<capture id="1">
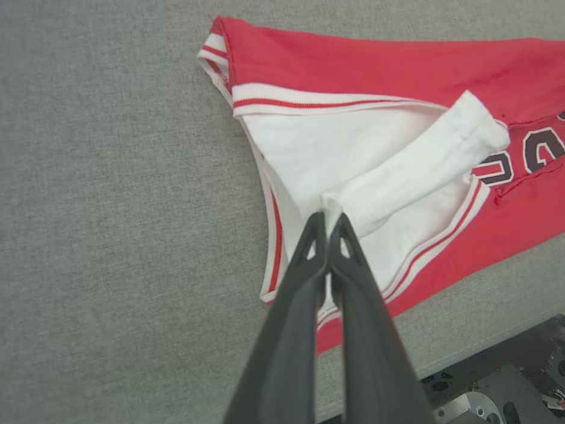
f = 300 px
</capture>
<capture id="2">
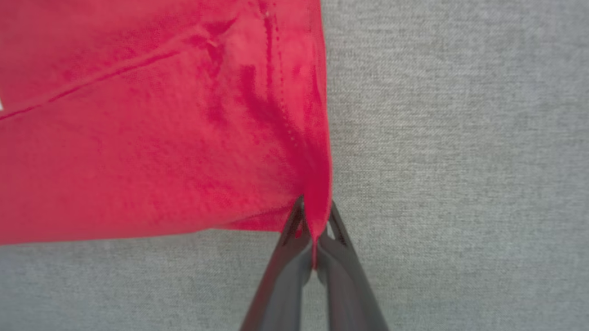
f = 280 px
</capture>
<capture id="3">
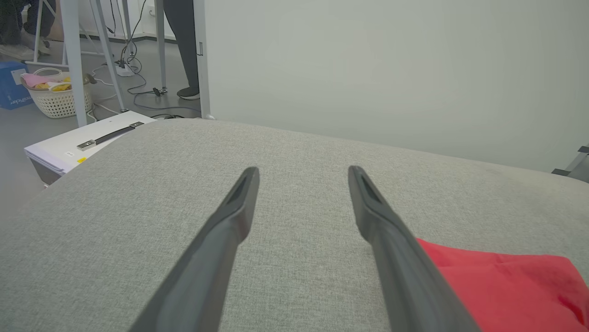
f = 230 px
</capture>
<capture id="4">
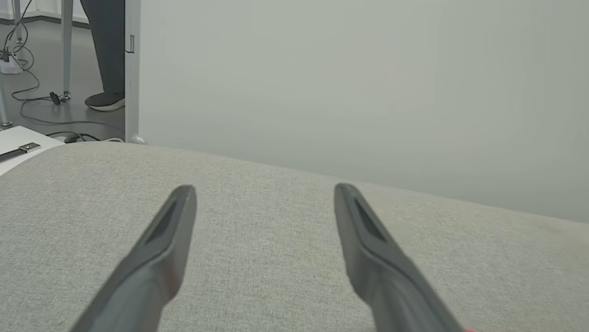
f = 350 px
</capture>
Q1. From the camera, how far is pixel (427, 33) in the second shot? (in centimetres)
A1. 10.6 centimeters.

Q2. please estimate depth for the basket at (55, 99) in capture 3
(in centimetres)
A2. 93.3 centimeters.

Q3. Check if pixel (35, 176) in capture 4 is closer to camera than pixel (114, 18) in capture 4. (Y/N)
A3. Y.

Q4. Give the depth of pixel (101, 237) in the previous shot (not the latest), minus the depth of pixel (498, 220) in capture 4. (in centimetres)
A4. -26.9 centimeters.

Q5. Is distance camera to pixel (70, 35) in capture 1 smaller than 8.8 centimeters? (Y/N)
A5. N.

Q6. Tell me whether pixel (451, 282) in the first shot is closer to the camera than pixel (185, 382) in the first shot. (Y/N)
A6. N.

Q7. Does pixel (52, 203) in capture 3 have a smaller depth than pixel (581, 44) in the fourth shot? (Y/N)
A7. Y.

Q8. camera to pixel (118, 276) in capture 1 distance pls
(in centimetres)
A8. 16.0 centimeters.

